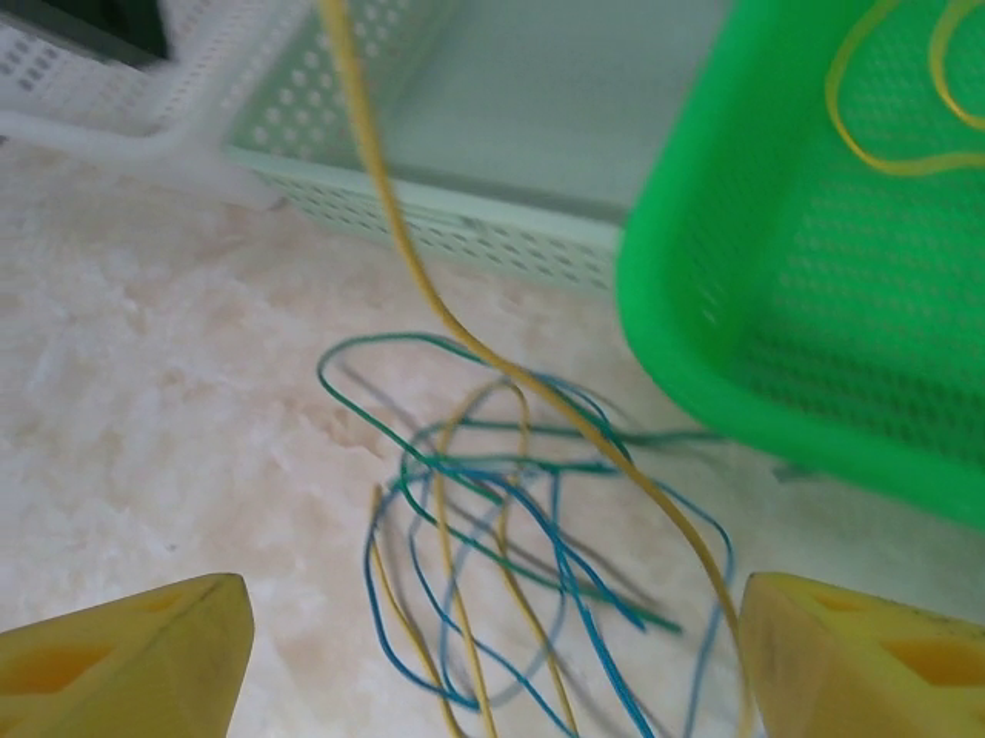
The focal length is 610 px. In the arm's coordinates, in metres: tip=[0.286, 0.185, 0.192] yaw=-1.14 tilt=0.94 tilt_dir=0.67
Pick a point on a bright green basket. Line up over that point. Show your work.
Bright green basket: at (802, 288)
Where the gripper would land: (628, 644)
Offset right in the picture ≈ 0.097 m
Offset up in the picture ≈ 0.151 m
Picture right, in the arm's axes = (cos(yaw), sin(yaw)) = (cos(-1.14), sin(-1.14)) = (0.418, -0.909)
Picture up, in the arm's axes = (-sin(yaw), cos(yaw)) = (0.909, 0.418)
Move = offset right × picture right + offset up × picture up = 0.097 × (0.418, -0.909) + 0.151 × (0.909, 0.418) = (0.178, -0.025) m
Target = tip + move = (0.286, 0.185) + (0.178, -0.025) = (0.464, 0.160) m
Distance to move = √(0.178² + (-0.025)²) = 0.180 m
Lined up before moving (within 0.02 m)? 0.180 ≥ 0.02, so no
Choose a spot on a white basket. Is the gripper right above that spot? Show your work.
White basket: at (139, 142)
Where the gripper would land: (628, 644)
Offset right in the picture ≈ -0.215 m
Offset up in the picture ≈ 0.239 m
Picture right, in the arm's axes = (cos(yaw), sin(yaw)) = (cos(-1.14), sin(-1.14)) = (0.418, -0.909)
Picture up, in the arm's axes = (-sin(yaw), cos(yaw)) = (0.909, 0.418)
Move = offset right × picture right + offset up × picture up = -0.215 × (0.418, -0.909) + 0.239 × (0.909, 0.418) = (0.127, 0.295) m
Target = tip + move = (0.286, 0.185) + (0.127, 0.295) = (0.413, 0.480) m
Distance to move = √(0.127² + 0.295²) = 0.321 m
Lined up (within 0.02 m)? 0.321 ≥ 0.02, so no
